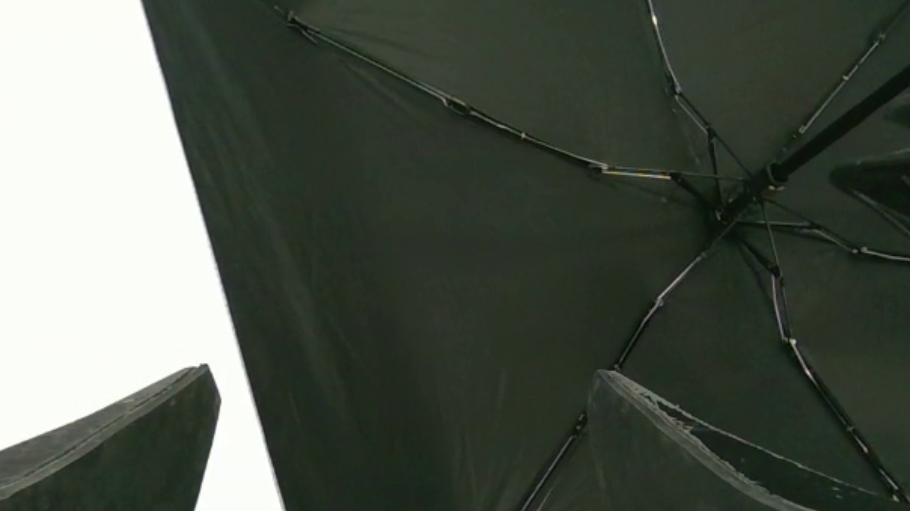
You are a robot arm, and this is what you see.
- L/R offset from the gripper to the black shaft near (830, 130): right 26.9 centimetres
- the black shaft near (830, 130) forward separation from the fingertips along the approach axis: 28.1 centimetres
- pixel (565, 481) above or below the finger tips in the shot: below
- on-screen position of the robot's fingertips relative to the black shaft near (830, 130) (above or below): below
